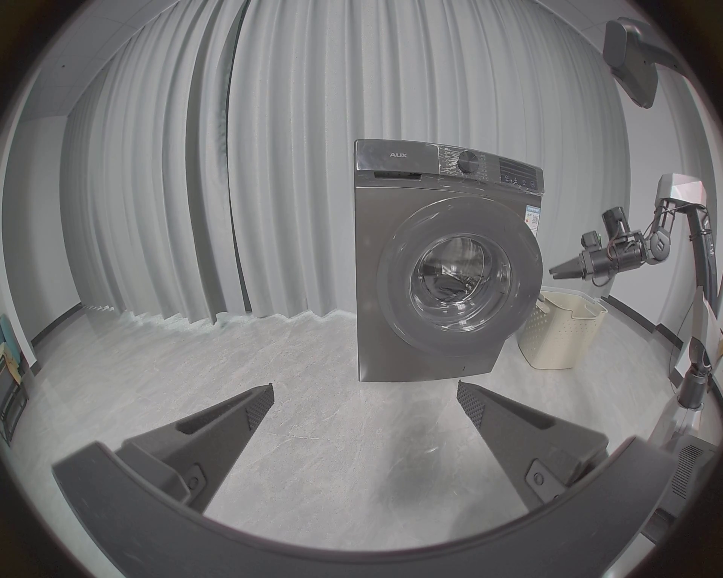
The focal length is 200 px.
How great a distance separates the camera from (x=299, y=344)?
101.6cm

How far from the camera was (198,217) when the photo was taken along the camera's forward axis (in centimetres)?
87.9

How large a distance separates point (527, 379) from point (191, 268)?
6.338ft

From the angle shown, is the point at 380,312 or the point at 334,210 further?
the point at 334,210

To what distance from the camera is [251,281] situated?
3.703ft

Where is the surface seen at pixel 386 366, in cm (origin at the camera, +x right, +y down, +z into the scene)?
(10.4, 30.1, 71.9)

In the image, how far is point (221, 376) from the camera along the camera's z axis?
2.508 feet

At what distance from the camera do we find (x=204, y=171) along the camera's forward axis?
0.821 metres

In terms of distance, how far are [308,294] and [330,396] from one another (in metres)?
0.689

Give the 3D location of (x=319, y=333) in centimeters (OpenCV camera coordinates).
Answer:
(-23.3, 26.1, 110.3)

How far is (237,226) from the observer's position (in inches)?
38.83

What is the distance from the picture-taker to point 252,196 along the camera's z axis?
0.965 m

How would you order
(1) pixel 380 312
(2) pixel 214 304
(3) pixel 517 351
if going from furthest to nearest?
(2) pixel 214 304
(3) pixel 517 351
(1) pixel 380 312

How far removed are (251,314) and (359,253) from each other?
1.095 meters

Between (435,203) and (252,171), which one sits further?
(252,171)

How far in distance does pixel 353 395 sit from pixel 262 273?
2.926ft

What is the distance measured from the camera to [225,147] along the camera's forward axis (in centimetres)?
81.1

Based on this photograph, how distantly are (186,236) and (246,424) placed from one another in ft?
4.275

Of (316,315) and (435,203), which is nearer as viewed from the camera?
(435,203)

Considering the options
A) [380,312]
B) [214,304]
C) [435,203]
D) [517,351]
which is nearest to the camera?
[435,203]

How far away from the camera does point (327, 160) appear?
36.24 inches

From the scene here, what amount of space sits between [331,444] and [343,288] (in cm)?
85.6

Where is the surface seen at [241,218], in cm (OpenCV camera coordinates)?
(-66.9, -39.9, 97.1)
